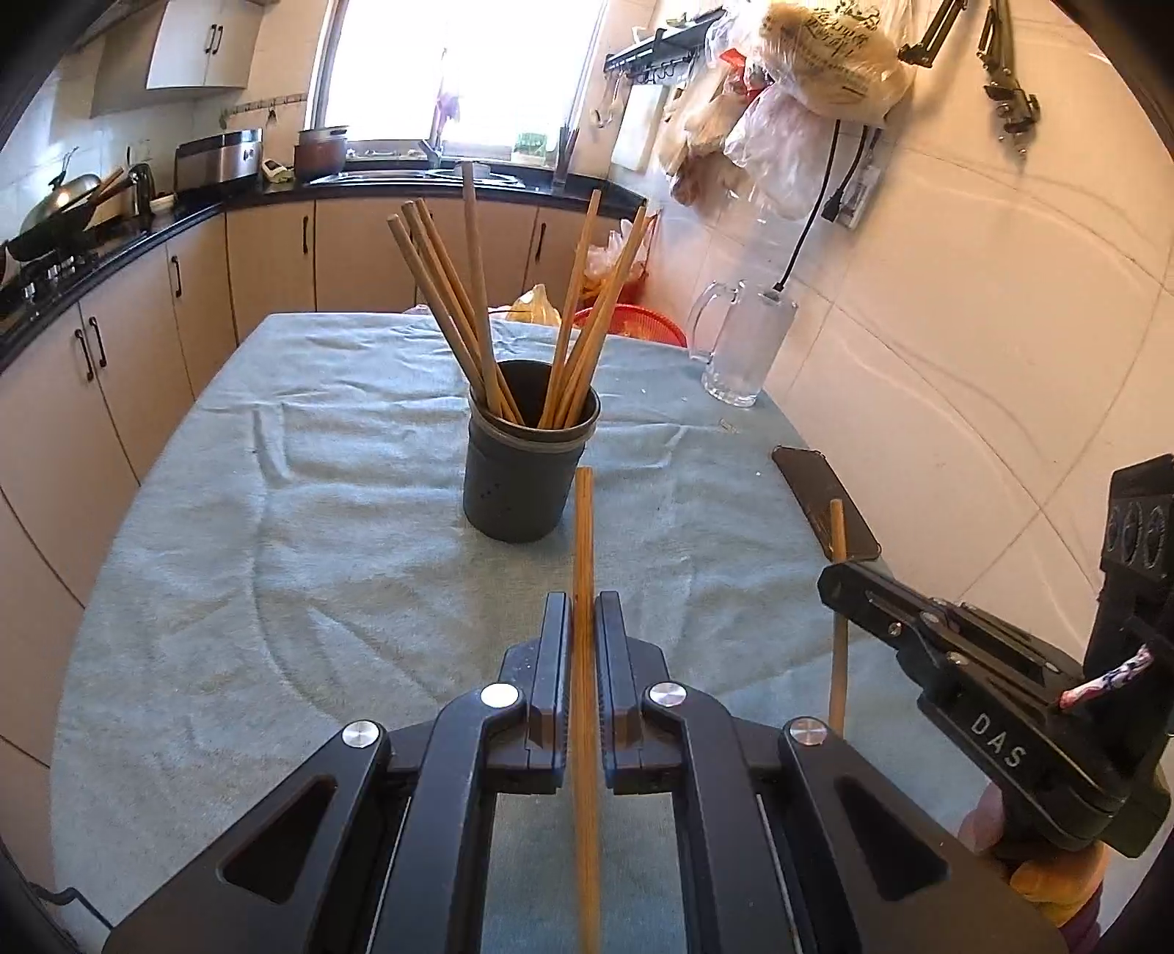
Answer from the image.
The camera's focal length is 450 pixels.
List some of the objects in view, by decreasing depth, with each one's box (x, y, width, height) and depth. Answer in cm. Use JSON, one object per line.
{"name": "white plastic bag", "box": [582, 219, 73, 81], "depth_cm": 120.3}
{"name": "metal sink", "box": [309, 169, 216, 20], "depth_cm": 117.0}
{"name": "red plastic basket", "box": [574, 304, 113, 43], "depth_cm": 100.0}
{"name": "white plastic bag", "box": [725, 82, 109, 137], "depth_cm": 54.4}
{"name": "clear glass mug", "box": [686, 281, 111, 126], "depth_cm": 49.5}
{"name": "black smartphone", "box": [771, 446, 110, 115], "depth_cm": 46.4}
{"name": "dark gray cup", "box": [463, 360, 137, 183], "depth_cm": 27.4}

